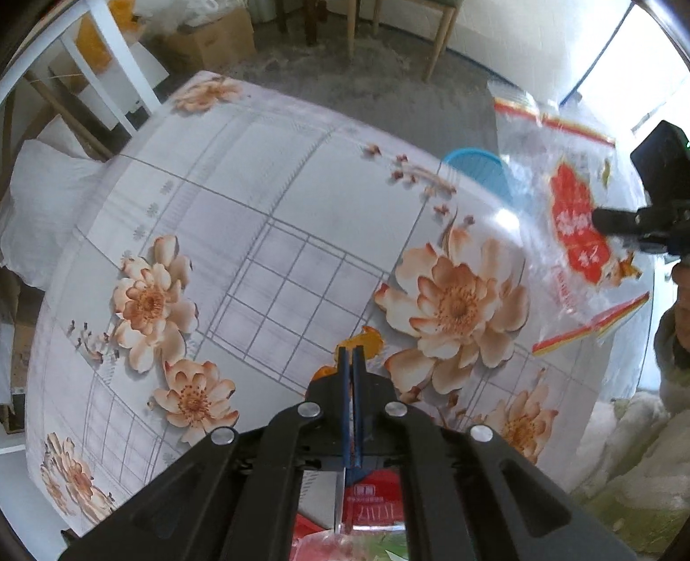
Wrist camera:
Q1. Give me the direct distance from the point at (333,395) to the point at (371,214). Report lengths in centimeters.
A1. The Euclidean distance from the point at (333,395) to the point at (371,214) measures 14.4 centimetres.

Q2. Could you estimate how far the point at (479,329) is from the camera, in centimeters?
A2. From the viewpoint of this photo, the point at (479,329) is 18.2 centimetres away.

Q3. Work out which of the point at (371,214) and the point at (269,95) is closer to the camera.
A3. Out of the point at (371,214) and the point at (269,95), closest to the camera is the point at (371,214).

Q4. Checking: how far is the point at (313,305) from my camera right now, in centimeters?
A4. The range from the camera to the point at (313,305) is 18.4 centimetres.

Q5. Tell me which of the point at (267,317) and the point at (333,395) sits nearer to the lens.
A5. Comparing the point at (267,317) with the point at (333,395), the nearer to the camera is the point at (333,395).

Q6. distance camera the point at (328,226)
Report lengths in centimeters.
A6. The point at (328,226) appears at a camera distance of 19.5 centimetres.

